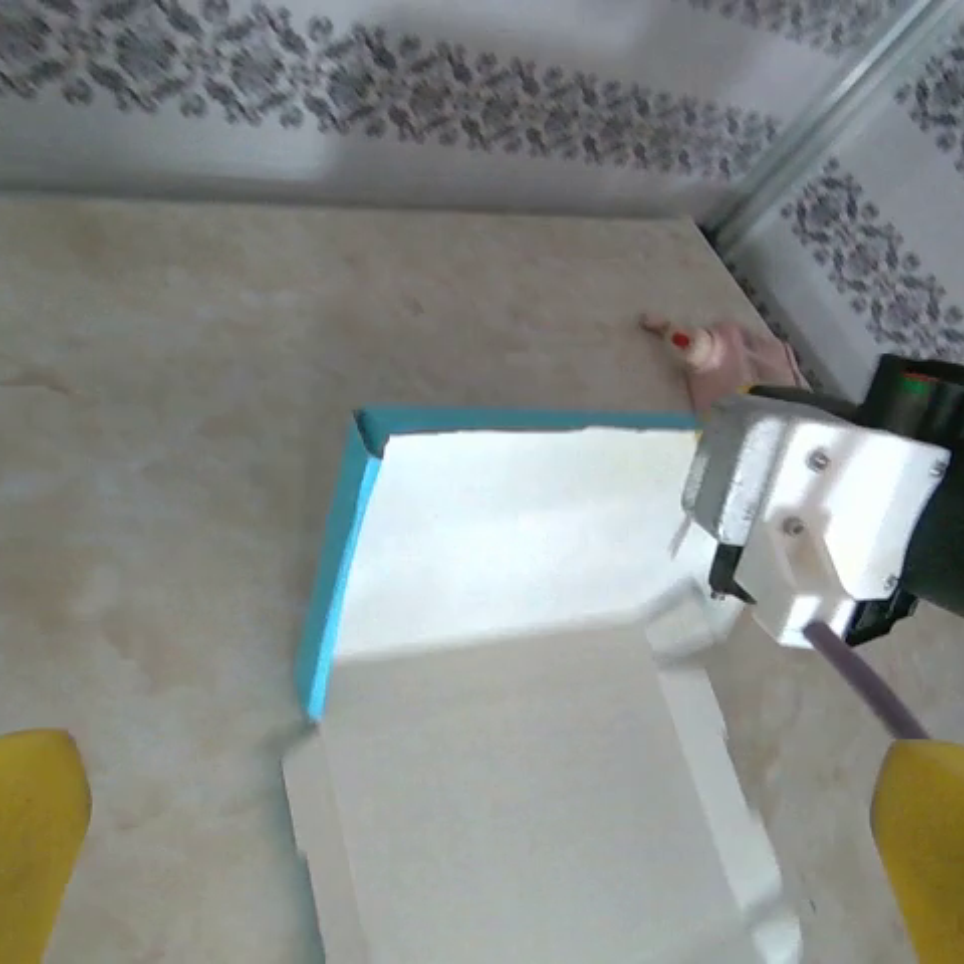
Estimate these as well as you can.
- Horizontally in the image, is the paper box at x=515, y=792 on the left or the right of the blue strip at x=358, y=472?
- Right
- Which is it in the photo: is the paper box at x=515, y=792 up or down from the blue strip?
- Down
